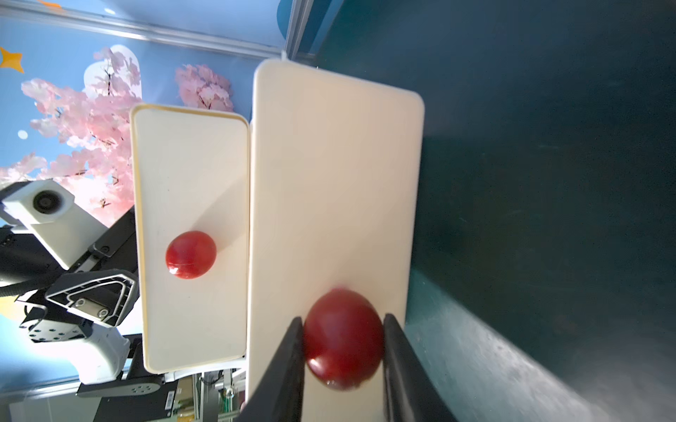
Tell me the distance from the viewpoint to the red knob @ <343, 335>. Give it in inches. 3.2 inches.
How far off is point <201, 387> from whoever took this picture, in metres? 0.831 metres.
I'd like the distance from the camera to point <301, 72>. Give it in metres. 0.100 metres.
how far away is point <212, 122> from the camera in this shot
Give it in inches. 6.7 inches.
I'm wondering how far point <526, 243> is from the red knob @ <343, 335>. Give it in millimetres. 113 millimetres.
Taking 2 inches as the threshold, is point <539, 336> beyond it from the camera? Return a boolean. True
